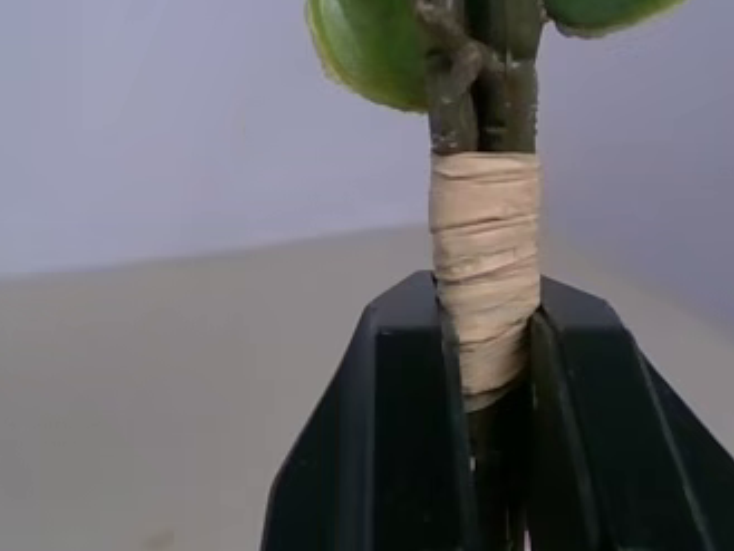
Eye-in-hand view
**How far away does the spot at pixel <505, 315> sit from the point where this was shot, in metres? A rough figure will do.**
The spot at pixel <505, 315> sits about 0.08 m away.

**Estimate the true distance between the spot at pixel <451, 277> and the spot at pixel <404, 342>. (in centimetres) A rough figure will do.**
Straight line: 1 cm.

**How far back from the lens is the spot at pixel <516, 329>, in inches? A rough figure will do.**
Close to 3 in.

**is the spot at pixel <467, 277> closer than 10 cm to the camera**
Yes.

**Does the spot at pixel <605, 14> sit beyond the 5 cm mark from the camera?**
Yes.

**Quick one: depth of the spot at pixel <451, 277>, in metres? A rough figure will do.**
Somewhere near 0.09 m.

